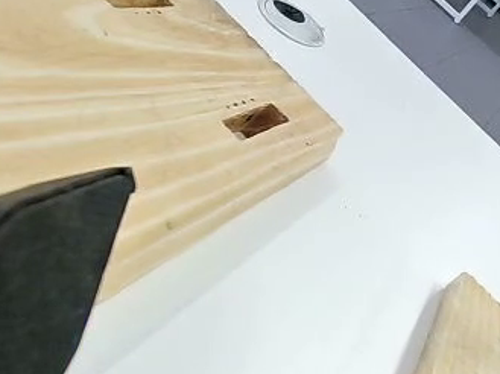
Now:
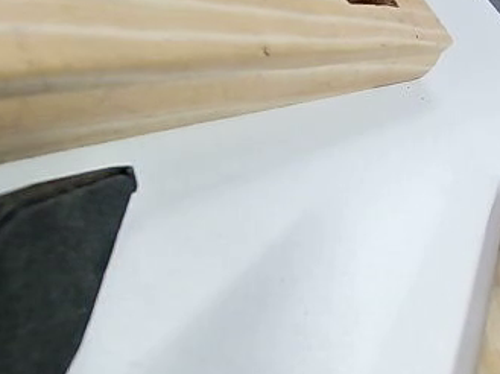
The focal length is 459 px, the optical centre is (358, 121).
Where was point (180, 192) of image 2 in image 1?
[121, 337]
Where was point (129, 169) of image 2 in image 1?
on the gripper
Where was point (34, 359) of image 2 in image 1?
on the gripper
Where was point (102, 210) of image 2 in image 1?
on the gripper
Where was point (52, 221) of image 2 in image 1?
on the gripper
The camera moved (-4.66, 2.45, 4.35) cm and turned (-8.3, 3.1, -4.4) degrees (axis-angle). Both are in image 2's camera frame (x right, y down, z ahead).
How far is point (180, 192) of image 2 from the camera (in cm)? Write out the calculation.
Match in image 1: (121, 337)
Lens distortion: small
Corrected for the turn = (121, 337) rotated by (8.3, -3.1, 4.4) degrees = (89, 247)
Parallax in x = 89 − 180 = -91 px
Pixels from centre = 89 − 358 = -269 px
Depth = (focal length × move right − pixels from centre × move ahead) / parallax = (459 × (-4.66) − (-269) × 4.35) / (-91) = (-2138.94 − (-1170.15)) / (-91) = -968.79 / (-91) = 10.6 cm
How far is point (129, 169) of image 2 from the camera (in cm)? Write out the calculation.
Match in image 1: it moves with the camera, so can't triangulate
Depth ≈ 8.4 cm
